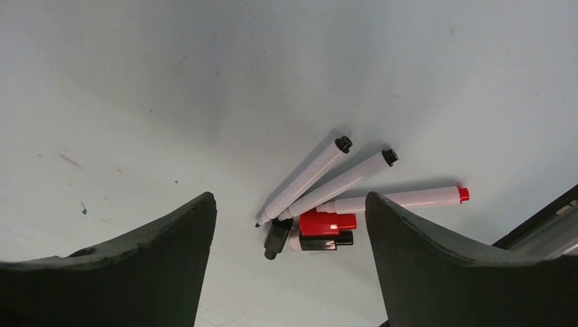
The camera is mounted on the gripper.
Operator: Please indicate whether the gripper jaws are to the right or left of the red cap @ (320, 224) in the image.
Robot: left
Operator: Can you tell me whether the small black cap @ (388, 153) is more than 2.6 cm from the gripper's fingertips in a straight line? (Y/N)
Robot: Y
Operator: Considering only the image's vertical axis, to reach the small black cap @ (388, 153), which way does the red cap @ (320, 224) need to move?
Robot: up
